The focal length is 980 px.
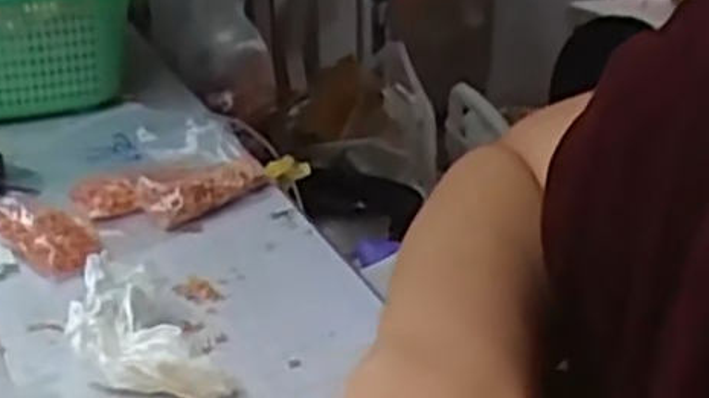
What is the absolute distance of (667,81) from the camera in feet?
1.022

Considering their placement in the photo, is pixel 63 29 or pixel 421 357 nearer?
pixel 421 357

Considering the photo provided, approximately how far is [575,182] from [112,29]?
0.471m

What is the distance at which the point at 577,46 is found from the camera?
86.9 centimetres

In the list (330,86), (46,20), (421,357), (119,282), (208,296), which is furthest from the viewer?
(330,86)

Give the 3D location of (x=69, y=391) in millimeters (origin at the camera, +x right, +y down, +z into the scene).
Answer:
(-113, 76, 384)

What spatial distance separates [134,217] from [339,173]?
0.320 meters

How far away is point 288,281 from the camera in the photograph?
0.474 meters

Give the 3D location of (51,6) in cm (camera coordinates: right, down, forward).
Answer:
(-19.8, -12.5, 63.9)

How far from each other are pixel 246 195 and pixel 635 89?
0.287 m

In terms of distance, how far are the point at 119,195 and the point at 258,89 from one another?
1.101ft

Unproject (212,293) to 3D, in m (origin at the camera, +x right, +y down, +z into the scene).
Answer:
(-0.067, 0.045, 0.458)

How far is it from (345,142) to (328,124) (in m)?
0.021

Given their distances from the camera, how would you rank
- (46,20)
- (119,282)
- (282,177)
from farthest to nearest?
1. (46,20)
2. (282,177)
3. (119,282)

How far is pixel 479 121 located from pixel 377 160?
0.433 meters

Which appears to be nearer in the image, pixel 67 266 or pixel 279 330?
pixel 279 330

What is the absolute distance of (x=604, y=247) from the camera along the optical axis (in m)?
0.306

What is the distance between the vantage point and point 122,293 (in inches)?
15.68

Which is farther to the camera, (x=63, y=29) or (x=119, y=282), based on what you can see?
(x=63, y=29)

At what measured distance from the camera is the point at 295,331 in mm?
428

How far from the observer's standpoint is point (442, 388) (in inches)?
9.90

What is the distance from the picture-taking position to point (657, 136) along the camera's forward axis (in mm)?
299

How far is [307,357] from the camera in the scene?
1.334 ft
